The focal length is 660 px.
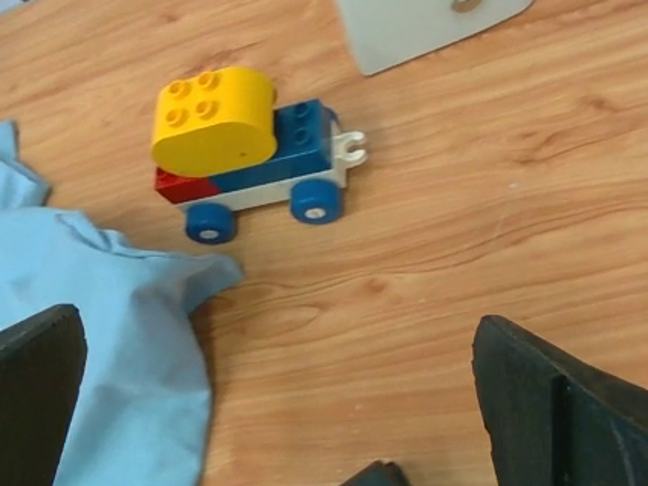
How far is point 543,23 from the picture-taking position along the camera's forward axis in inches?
13.88

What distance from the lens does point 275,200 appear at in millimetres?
357

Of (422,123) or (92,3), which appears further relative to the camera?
(92,3)

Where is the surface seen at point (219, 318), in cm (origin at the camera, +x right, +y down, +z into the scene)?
(-5.7, 4.1, 35.2)

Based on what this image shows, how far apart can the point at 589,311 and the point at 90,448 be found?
0.241 metres

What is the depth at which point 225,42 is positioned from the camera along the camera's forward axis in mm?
444

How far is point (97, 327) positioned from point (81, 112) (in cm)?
23.9

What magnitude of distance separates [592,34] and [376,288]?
0.561 ft

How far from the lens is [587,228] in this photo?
298mm

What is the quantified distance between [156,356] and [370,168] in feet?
0.488

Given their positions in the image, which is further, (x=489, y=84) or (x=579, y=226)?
(x=489, y=84)

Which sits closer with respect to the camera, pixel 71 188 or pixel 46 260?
pixel 46 260

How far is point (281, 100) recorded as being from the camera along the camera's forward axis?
0.401 metres

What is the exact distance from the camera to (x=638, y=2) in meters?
0.337

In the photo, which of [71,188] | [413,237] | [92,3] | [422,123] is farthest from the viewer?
[92,3]

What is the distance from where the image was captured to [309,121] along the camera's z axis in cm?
32.2

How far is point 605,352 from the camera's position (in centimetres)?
27.3

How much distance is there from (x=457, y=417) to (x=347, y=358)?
5.9cm

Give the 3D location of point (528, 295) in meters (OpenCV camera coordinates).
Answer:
(0.091, 0.024, 0.295)

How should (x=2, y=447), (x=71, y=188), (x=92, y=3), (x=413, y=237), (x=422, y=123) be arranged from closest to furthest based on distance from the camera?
(x=2, y=447) → (x=413, y=237) → (x=422, y=123) → (x=71, y=188) → (x=92, y=3)

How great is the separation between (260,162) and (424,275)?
9.7cm

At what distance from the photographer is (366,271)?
0.331m

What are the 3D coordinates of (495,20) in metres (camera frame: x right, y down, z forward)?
(0.093, -0.121, 0.359)
